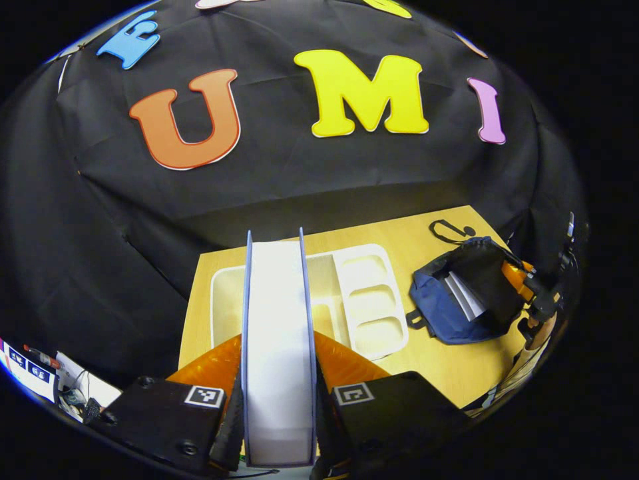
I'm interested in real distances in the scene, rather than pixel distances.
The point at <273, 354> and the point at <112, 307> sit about 811 mm from each other.
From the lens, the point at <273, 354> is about 99 mm away.
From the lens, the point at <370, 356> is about 303 mm away.
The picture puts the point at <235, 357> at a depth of 94 mm.
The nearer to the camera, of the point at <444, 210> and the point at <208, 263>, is the point at <208, 263>.
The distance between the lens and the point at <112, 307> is 454 mm.
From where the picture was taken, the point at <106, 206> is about 418 mm away.
